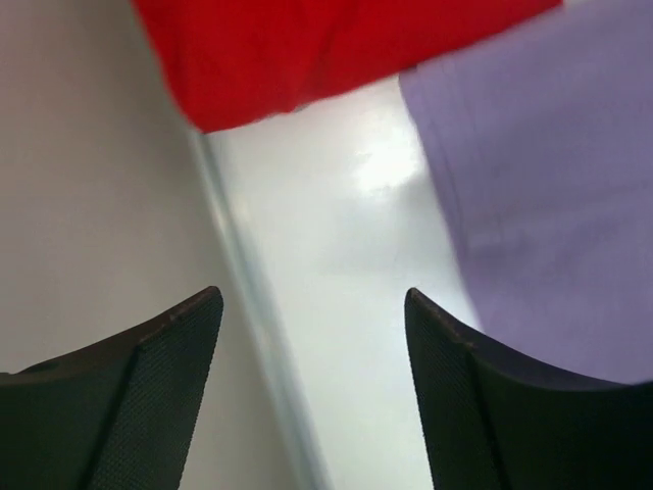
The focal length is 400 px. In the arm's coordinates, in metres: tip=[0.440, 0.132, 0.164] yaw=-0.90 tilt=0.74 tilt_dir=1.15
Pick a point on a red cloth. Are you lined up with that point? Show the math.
Red cloth: at (243, 60)
Going straight down, the gripper lands at: (400, 226)
Offset right in the image: about -0.099 m
Offset up in the image: about 0.108 m
Image right, in the arm's axes = (cos(yaw), sin(yaw)) = (cos(-0.90), sin(-0.90)) = (0.622, -0.783)
Image up, in the arm's axes = (-sin(yaw), cos(yaw)) = (0.783, 0.622)
Move = offset right * image right + offset up * image up = -0.099 * (0.622, -0.783) + 0.108 * (0.783, 0.622) = (0.023, 0.145) m
New position = tip + move = (0.440, 0.132) + (0.023, 0.145) = (0.463, 0.277) m
Distance to move = sqrt(0.023^2 + 0.145^2) = 0.147 m
Lined up (within 0.02 m)? 0.147 >= 0.02, so no
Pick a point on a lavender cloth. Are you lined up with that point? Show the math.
Lavender cloth: at (534, 117)
Going straight down, the gripper lands at: (400, 226)
Offset right in the image: about 0.076 m
Offset up in the image: about 0.071 m
Image right, in the arm's axes = (cos(yaw), sin(yaw)) = (cos(-0.90), sin(-0.90)) = (0.622, -0.783)
Image up, in the arm's axes = (-sin(yaw), cos(yaw)) = (0.783, 0.622)
Move = offset right * image right + offset up * image up = 0.076 * (0.622, -0.783) + 0.071 * (0.783, 0.622) = (0.103, -0.015) m
New position = tip + move = (0.440, 0.132) + (0.103, -0.015) = (0.543, 0.117) m
Distance to move = sqrt(0.103^2 + (-0.015)^2) = 0.104 m
Lined up (within 0.02 m)? 0.104 >= 0.02, so no
